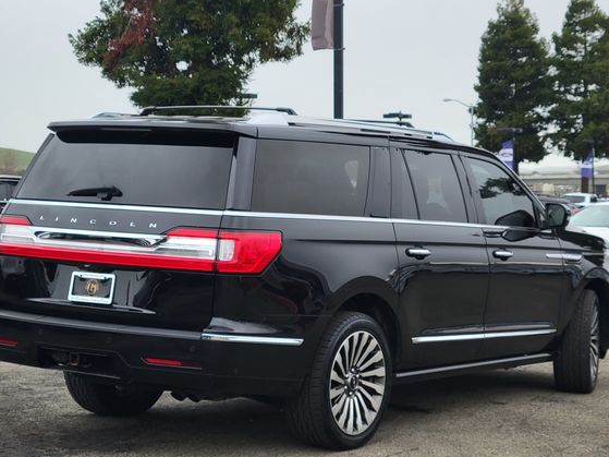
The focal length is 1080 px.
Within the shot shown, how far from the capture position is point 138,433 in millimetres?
6210

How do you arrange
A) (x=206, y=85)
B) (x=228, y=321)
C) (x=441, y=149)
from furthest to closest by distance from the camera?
(x=206, y=85) → (x=441, y=149) → (x=228, y=321)

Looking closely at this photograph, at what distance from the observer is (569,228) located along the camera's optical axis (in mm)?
8202

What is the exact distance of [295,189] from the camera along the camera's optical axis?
18.7 ft

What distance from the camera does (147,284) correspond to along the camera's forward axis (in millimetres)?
5374

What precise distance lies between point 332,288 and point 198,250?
759mm

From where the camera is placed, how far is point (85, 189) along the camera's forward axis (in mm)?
5753

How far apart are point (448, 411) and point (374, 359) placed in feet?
4.53

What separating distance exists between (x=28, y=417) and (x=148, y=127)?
2.06m

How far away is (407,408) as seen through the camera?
23.7 ft

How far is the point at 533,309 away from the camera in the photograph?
7.47 metres

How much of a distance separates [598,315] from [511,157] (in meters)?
38.8

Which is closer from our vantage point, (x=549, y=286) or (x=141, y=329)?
(x=141, y=329)

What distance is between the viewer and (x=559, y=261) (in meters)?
7.75

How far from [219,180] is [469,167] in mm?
2283

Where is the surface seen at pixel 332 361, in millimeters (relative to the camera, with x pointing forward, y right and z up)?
(5639, 148, -695)

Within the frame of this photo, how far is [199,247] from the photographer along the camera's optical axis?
530 cm

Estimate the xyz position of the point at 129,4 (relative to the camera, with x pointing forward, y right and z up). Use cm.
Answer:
(3797, -620, 789)

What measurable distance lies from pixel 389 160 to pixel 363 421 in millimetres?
1549

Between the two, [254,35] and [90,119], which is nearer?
[90,119]

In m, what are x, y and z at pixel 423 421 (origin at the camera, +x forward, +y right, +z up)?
(6.79, 0.75, -1.21)

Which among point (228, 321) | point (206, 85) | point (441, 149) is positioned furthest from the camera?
point (206, 85)

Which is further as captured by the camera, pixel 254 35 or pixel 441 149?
pixel 254 35
